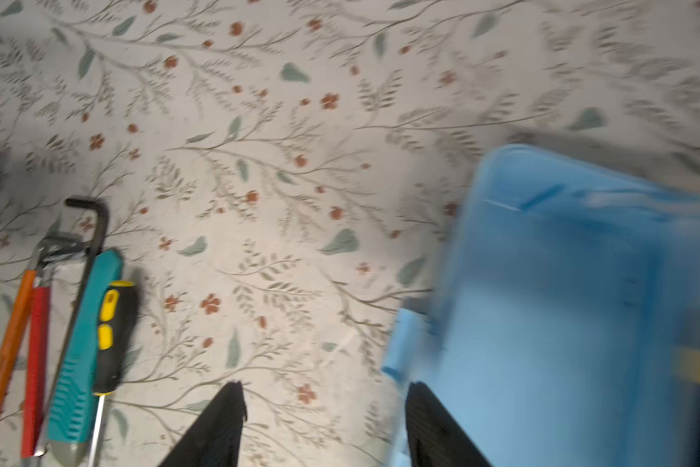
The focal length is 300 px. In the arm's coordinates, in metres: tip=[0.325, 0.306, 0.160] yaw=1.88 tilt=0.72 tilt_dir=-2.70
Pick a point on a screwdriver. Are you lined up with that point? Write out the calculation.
Screwdriver: pixel (113, 333)
Going straight down, the gripper lands at: (345, 345)
Gap right in the image ≈ -0.185 m
Gap up in the image ≈ 0.010 m
Image right, in the arm's axes = (cos(yaw), sin(yaw)) = (cos(1.88), sin(1.88)) = (-0.304, 0.953)
Image up, in the arm's axes = (-sin(yaw), cos(yaw)) = (-0.953, -0.304)
Move = gap right × image right + gap up × image up = -0.185 × (-0.304, 0.953) + 0.010 × (-0.953, -0.304) = (0.047, -0.179) m
New position = tip + move = (0.325, 0.306) + (0.047, -0.179) = (0.372, 0.127) m
Distance to move = √(0.047² + (-0.179)²) = 0.185 m
Lined up (within 0.02 m)? 0.185 ≥ 0.02, so no
